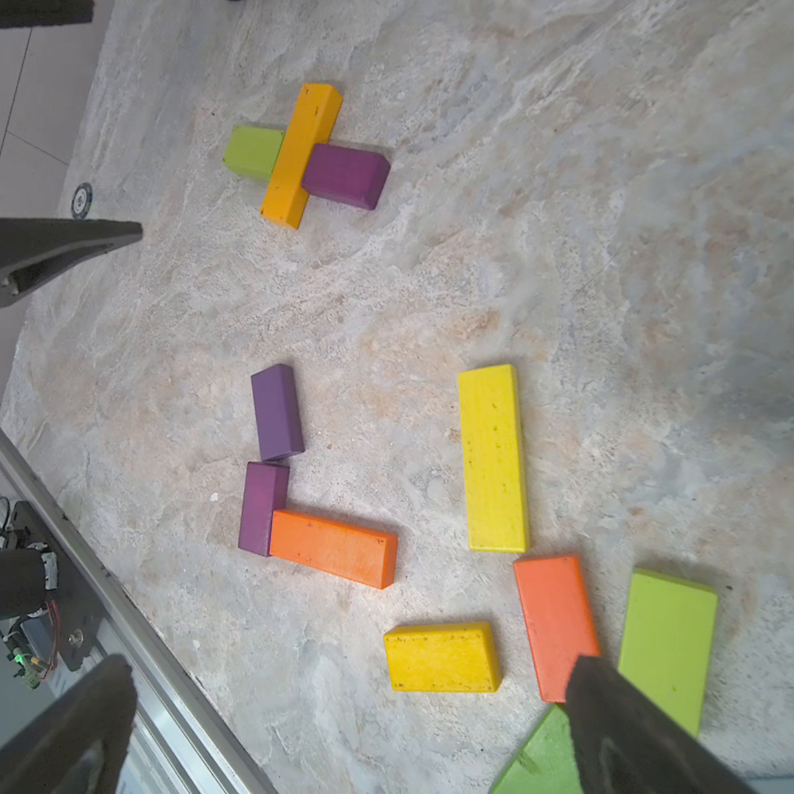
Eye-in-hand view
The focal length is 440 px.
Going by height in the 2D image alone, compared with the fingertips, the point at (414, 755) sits lower.
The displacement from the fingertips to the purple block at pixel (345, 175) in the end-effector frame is 6 mm to the left, 92 mm up and 278 mm forward.
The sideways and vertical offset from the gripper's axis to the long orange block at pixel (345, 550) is 5 mm to the left and 104 mm down.
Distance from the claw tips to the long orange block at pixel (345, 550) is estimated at 185 mm.
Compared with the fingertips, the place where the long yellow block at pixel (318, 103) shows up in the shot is higher.
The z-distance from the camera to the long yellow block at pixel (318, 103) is 321 mm.
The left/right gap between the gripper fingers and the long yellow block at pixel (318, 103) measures 26 mm to the left.
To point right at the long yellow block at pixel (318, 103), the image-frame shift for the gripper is up.
